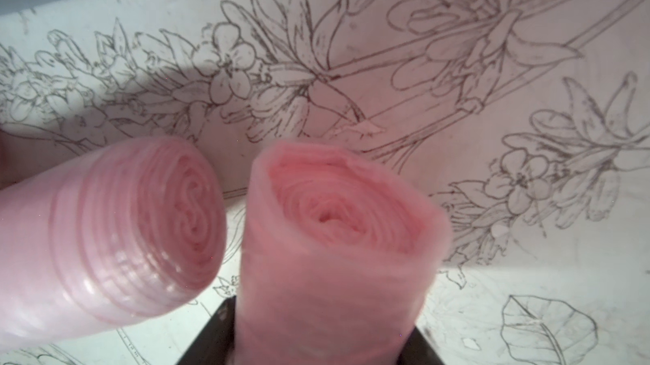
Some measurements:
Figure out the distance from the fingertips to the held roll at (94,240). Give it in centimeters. 6.8 cm
